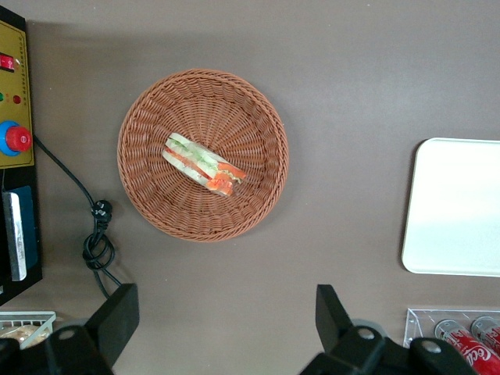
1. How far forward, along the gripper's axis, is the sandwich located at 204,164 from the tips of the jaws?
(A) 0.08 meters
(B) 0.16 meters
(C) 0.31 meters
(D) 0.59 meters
C
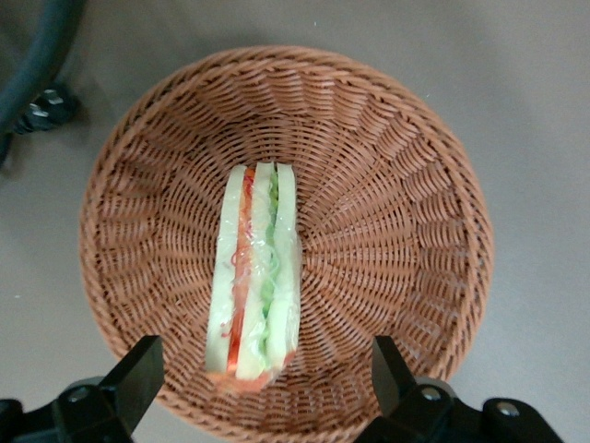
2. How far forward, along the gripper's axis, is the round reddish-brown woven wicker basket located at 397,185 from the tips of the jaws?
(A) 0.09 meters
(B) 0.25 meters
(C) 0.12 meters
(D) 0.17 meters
C
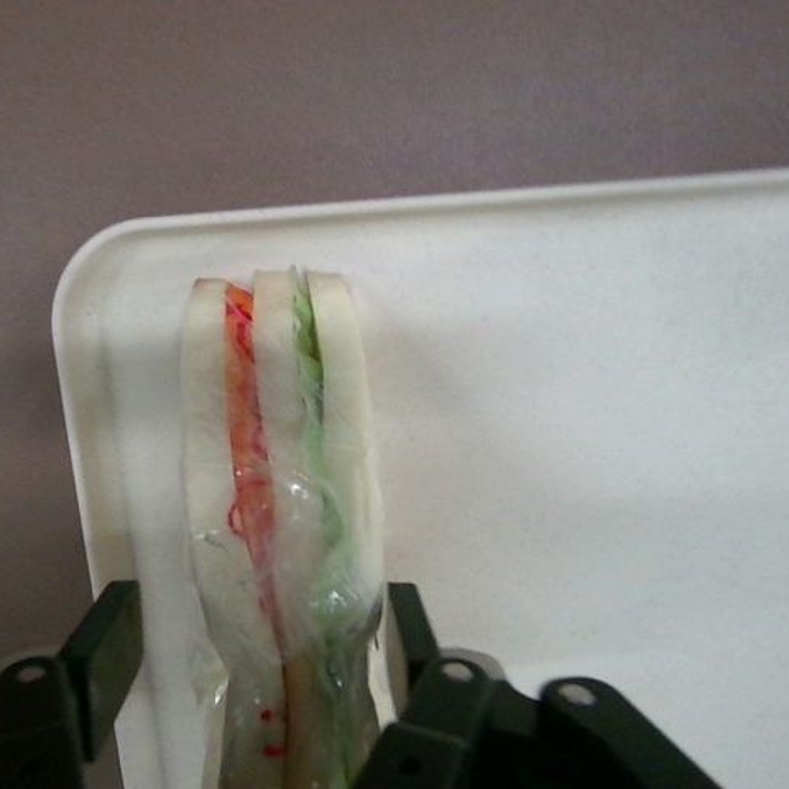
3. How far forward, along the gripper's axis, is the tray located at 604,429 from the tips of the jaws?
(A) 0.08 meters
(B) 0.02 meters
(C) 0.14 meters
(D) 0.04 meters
D
